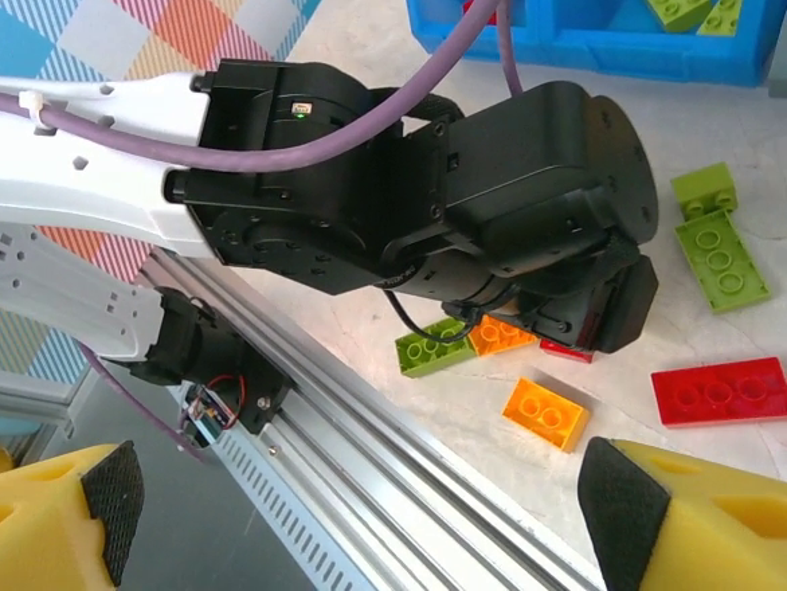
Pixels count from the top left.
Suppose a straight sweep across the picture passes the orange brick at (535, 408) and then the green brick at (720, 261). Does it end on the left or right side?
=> right
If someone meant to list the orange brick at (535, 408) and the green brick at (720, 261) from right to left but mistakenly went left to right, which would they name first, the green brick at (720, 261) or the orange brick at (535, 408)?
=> the orange brick
